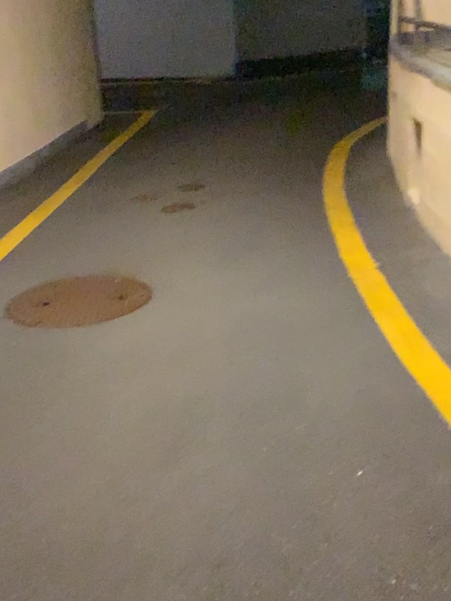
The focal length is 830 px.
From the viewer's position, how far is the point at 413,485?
250 cm

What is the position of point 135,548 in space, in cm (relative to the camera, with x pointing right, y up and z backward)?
(-25, -69, -229)

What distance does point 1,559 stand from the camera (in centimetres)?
228

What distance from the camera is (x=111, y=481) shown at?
2.63 meters

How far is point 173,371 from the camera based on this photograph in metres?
3.39

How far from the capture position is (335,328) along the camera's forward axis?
369 cm

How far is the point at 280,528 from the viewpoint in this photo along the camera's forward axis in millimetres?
2342

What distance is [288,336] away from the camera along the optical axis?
3648 mm

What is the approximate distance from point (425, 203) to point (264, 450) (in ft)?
8.12

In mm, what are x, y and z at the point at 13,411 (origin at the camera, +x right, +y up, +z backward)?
(-816, -426, -3171)

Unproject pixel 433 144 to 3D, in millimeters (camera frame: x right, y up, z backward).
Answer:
(1105, 830, -4486)

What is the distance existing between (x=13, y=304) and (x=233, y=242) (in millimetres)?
1407

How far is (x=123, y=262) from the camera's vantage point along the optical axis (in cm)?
484

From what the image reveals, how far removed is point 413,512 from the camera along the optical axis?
2.37m
